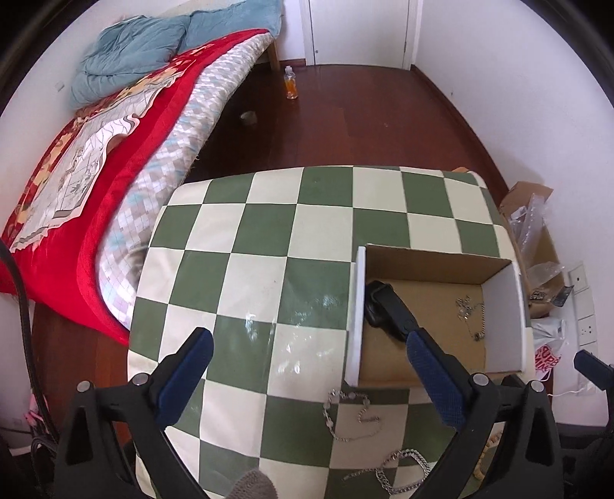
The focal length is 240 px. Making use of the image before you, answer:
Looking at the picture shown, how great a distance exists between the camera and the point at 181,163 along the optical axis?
1.377 feet

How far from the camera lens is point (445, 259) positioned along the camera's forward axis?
0.656ft

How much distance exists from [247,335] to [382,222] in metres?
0.214

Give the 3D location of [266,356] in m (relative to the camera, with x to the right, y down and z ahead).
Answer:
(-0.044, 0.102, 0.233)

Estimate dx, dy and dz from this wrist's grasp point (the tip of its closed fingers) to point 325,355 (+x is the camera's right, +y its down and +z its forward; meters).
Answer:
(0.018, 0.063, 0.100)

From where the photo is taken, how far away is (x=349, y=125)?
105.7 cm

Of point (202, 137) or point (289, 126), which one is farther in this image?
point (289, 126)

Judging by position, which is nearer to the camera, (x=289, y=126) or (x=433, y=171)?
(x=433, y=171)

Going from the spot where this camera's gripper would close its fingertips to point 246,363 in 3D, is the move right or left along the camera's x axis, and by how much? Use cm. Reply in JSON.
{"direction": "left", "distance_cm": 6.6}

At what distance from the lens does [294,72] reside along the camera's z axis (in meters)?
1.454

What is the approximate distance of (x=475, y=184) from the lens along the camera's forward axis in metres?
0.312

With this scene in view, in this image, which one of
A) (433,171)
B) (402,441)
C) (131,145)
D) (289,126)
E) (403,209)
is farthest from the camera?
(289,126)

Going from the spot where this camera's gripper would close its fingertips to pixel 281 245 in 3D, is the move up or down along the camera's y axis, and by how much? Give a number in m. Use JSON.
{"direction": "up", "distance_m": 0.052}

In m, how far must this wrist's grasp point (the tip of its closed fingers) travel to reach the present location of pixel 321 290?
0.130

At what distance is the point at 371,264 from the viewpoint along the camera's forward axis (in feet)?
0.749

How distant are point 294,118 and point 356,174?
3.391 feet

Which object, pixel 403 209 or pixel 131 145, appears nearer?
pixel 403 209

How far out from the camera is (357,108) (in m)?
1.129

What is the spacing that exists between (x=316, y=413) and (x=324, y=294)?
130 millimetres

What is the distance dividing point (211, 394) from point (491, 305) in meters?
0.339

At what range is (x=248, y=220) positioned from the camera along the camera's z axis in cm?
30.8

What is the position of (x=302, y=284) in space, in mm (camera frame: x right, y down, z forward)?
(-6, 27, 265)

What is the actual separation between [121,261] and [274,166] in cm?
79.8

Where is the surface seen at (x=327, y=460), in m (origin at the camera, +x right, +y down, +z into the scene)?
(0.021, 0.209, 0.180)

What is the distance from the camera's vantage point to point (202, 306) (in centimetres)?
26.2

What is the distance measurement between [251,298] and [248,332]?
0.133ft

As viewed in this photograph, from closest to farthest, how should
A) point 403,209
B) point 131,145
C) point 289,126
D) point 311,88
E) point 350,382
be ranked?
point 350,382 < point 403,209 < point 131,145 < point 289,126 < point 311,88
